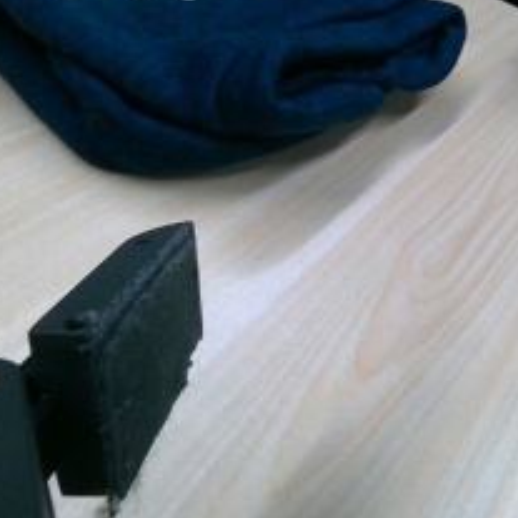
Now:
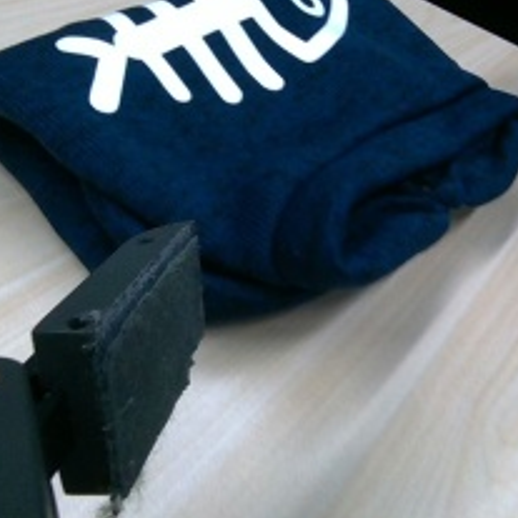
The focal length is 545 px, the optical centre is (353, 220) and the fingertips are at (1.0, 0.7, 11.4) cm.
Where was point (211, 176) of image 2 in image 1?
[164, 45]
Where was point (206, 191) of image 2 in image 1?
[160, 56]
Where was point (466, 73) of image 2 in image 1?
out of view
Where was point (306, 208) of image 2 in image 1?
[246, 61]
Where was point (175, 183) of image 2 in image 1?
[132, 48]
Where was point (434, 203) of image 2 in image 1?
[370, 82]
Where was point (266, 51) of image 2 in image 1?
out of view
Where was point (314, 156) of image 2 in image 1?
[258, 34]
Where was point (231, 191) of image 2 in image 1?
[182, 56]
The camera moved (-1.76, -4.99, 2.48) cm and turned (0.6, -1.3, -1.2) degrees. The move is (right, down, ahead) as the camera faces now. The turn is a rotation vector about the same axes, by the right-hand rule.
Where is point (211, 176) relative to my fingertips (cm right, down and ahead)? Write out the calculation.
In image 1: (164, 45)
Lens distortion: small
Without the rotation = (164, 45) rotated by (-0.6, 1.3, 1.2) degrees = (182, 49)
Parallax in y = 49 - 176 = -127 px
Pixels from centre = 49 - 220 = -171 px
Depth = (focal length * move down - pixels from centre * move ahead) / parallax = (545 * (-4.99) - (-171) * 2.48) / (-127) = (-2719.55 - (-424.08)) / (-127) = -2295.47 / (-127) = 18.1 cm
Right of the camera = (x - centre x) * depth / focal length = (211 - 353) * 18.1 / 545 = -4.7 cm
Down from the camera = (y - centre y) * depth / focal length = (176 - 220) * 18.1 / 545 = -1.5 cm
Offset = (right, down, depth) - fingertips = (-4.7, -1.5, 18.1) - (1.0, 0.7, 11.4) = (-5.7, -2.2, 6.7) cm
Is that point where the fingertips would close? no
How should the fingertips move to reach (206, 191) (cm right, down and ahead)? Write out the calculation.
In image 1: (160, 56)
Lens distortion: small
Without the rotation = (160, 56) rotated by (-0.6, 1.3, 1.2) degrees = (178, 60)
Parallax in y = 60 - 191 = -131 px
Pixels from centre = 60 - 220 = -160 px
Depth = (focal length * move down - pixels from centre * move ahead) / parallax = (545 * (-4.99) - (-160) * 2.48) / (-131) = (-2719.55 - (-396.8)) / (-131) = -2322.75 / (-131) = 17.7 cm
Right of the camera = (x - centre x) * depth / focal length = (206 - 353) * 17.7 / 545 = -4.8 cm
Down from the camera = (y - centre y) * depth / focal length = (191 - 220) * 17.7 / 545 = -0.9 cm
Offset = (right, down, depth) - fingertips = (-4.8, -0.9, 17.7) - (1.0, 0.7, 11.4) = (-5.8, -1.6, 6.3) cm
Is that point where the fingertips would close? no
